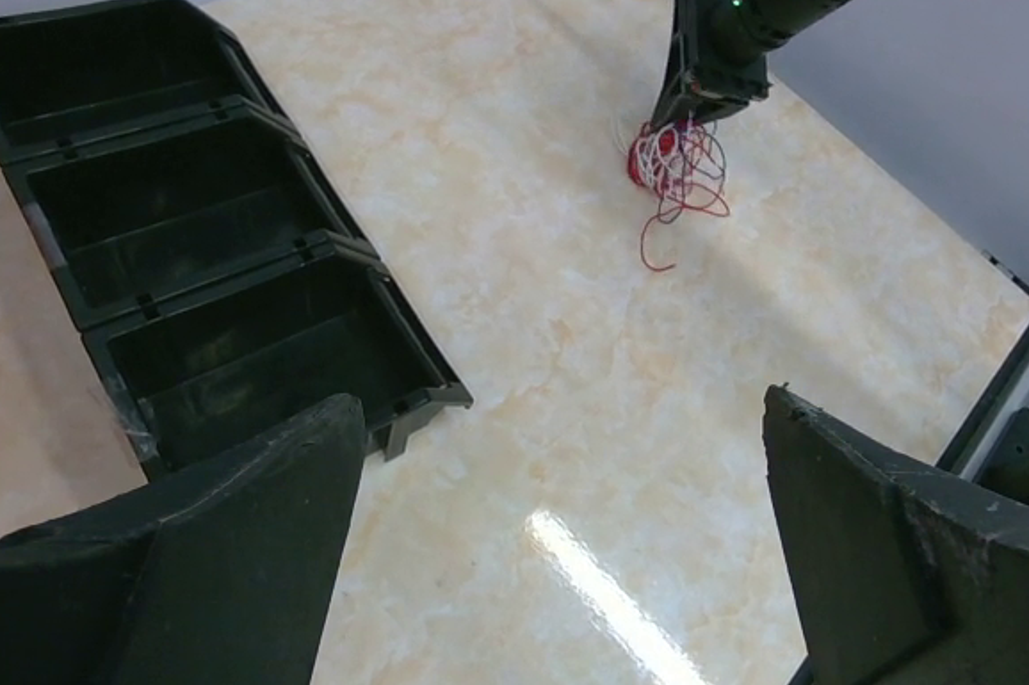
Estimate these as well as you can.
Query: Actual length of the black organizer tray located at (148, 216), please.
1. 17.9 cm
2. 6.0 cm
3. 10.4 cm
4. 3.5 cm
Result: 1.
